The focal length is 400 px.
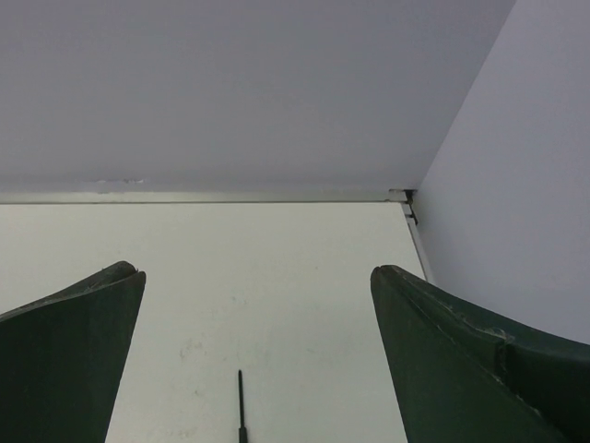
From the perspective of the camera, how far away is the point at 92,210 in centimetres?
59.6

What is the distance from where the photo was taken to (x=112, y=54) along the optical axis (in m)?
0.451

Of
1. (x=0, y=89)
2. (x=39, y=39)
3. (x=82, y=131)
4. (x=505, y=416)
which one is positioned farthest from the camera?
(x=82, y=131)

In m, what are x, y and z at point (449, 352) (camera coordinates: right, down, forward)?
(0.034, 0.029, 0.092)

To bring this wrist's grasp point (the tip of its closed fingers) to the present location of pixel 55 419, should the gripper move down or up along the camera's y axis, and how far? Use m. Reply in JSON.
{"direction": "down", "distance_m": 0.026}

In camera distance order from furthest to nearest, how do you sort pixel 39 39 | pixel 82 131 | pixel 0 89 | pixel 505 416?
pixel 82 131, pixel 0 89, pixel 39 39, pixel 505 416

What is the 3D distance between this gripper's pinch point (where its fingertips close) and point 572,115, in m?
0.372

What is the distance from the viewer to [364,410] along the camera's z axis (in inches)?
18.43

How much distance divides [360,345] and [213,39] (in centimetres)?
41.2

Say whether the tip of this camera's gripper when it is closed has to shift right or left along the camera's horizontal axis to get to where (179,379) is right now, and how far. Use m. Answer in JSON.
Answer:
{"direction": "left", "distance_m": 0.122}

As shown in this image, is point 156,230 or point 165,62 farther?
point 156,230

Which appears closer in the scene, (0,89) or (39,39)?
(39,39)

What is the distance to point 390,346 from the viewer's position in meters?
0.133

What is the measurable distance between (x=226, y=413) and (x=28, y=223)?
1.331 ft

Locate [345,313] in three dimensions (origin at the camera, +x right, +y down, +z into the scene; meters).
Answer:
(0.066, 0.122, 0.541)

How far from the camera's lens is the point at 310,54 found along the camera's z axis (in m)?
0.482

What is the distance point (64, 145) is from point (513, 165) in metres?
0.585

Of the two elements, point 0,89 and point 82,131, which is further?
point 82,131

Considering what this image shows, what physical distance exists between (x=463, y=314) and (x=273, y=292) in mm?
463

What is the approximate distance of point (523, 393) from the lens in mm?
67

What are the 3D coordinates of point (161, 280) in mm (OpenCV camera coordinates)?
(-184, 80, 538)

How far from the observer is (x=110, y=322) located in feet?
0.378

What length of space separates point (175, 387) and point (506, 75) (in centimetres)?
52.3

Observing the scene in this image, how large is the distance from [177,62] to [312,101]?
0.179 meters

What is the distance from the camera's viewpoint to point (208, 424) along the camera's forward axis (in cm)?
43.7

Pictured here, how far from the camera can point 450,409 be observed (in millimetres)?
92

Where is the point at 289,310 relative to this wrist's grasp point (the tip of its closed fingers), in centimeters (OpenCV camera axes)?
(0.7, 10.0, 38.5)
